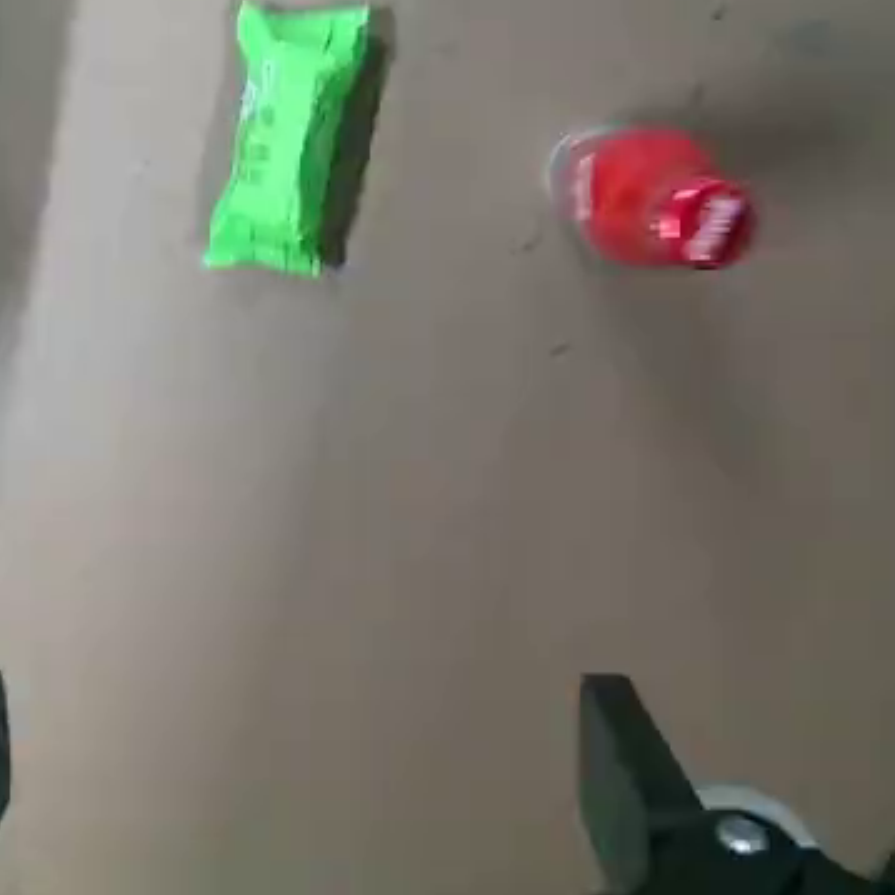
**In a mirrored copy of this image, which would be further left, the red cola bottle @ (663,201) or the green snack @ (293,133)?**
the red cola bottle

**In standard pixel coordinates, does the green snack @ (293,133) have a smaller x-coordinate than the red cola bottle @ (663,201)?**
yes

